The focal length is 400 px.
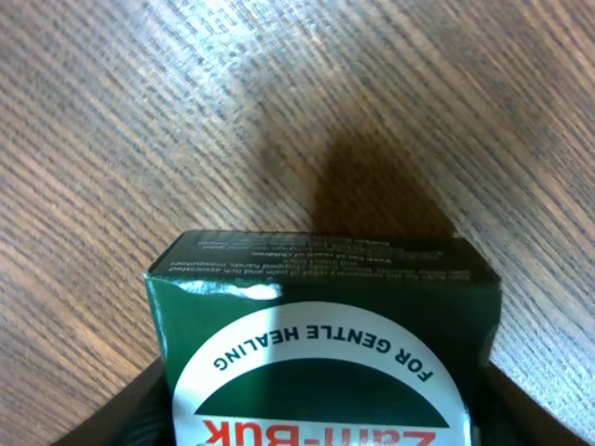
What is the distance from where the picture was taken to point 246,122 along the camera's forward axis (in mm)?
88

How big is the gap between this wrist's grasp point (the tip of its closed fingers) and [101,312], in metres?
0.057

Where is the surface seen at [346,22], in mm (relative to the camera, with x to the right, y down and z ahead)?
(10, -41, 81)

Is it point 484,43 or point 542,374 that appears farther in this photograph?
point 542,374

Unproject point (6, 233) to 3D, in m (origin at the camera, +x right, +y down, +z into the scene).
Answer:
(-0.067, 0.002, 0.098)

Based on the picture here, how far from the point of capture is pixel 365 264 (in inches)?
2.96

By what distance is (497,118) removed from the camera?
0.085m

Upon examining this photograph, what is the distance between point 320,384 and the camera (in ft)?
0.234

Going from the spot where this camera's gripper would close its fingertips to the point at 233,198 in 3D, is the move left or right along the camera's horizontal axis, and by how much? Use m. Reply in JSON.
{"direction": "left", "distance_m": 0.020}

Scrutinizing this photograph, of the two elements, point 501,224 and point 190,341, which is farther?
point 501,224

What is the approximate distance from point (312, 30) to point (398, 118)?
0.083 ft

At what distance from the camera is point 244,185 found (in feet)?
0.302

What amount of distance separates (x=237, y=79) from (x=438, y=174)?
0.159 ft

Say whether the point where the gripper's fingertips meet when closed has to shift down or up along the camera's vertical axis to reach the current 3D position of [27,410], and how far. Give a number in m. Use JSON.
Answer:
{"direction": "down", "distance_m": 0.017}

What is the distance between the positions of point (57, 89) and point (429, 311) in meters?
0.087

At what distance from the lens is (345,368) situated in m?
0.070

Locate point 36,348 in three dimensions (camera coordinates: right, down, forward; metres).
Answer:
(-0.067, 0.032, 0.108)

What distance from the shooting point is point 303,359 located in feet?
0.231

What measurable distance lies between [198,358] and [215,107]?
0.167ft

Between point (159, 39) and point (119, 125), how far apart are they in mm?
20

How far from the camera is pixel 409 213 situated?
9.3cm

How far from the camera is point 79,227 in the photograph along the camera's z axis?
9.7cm

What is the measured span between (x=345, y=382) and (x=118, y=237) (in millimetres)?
62

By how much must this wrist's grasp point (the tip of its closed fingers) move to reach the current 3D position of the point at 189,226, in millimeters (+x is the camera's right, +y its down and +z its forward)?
(-31, -33, 1)
